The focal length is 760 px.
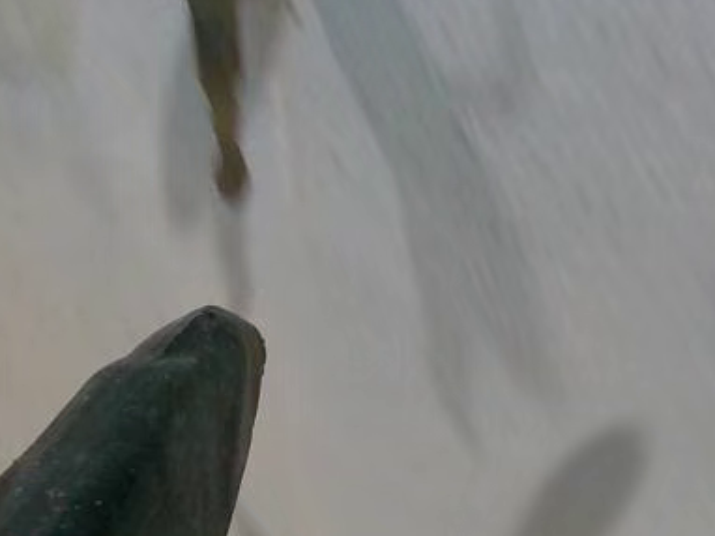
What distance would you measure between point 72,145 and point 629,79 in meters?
0.21

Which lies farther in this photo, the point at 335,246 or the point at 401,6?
the point at 335,246

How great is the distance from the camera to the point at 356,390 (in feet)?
0.74

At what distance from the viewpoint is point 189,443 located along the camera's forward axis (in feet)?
0.25

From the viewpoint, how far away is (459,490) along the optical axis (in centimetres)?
21.5

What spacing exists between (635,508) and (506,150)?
8.9 centimetres

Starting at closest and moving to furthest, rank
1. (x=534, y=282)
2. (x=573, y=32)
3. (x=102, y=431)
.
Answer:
(x=102, y=431), (x=573, y=32), (x=534, y=282)

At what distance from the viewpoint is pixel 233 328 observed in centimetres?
9.8

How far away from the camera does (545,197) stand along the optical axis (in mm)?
149

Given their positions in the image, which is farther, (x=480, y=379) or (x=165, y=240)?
(x=165, y=240)

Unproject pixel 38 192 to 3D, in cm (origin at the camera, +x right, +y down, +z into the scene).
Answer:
(-12.4, -2.9, 31.7)

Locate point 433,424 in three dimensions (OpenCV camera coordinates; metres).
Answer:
(0.021, 0.043, 0.209)

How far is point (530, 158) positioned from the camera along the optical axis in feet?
0.49

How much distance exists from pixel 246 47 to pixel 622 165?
0.320 ft

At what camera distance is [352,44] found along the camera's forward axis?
0.545 ft

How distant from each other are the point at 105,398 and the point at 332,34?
115 millimetres

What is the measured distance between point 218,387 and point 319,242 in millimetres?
122

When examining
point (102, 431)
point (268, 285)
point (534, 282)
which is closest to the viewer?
point (102, 431)

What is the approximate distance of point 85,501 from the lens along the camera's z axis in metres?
0.06

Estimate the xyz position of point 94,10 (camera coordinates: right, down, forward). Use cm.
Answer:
(-7.3, -7.2, 22.8)

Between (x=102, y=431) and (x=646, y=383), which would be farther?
(x=646, y=383)

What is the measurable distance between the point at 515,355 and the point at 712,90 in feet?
0.25

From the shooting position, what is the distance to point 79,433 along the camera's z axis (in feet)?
0.23
